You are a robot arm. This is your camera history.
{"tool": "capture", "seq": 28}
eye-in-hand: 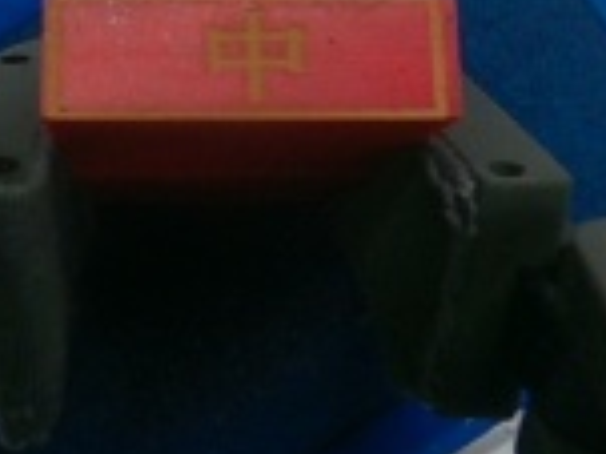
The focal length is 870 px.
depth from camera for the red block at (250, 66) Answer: Approximately 7.6 cm.
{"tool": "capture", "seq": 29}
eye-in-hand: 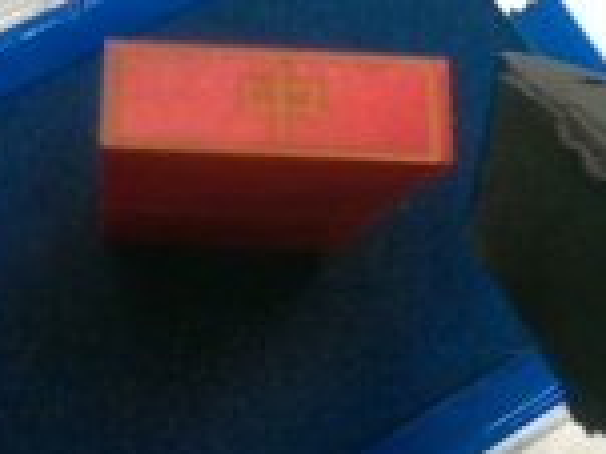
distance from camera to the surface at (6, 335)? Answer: Approximately 11.1 cm.
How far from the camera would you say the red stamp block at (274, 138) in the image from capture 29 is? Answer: Approximately 8.1 cm.
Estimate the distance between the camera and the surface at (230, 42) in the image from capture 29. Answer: Approximately 12.8 cm.
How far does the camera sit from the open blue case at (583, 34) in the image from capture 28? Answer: Approximately 11.9 cm.
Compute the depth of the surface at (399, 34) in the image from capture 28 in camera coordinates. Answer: Approximately 7.9 cm.
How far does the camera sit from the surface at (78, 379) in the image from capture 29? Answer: Approximately 11.2 cm.
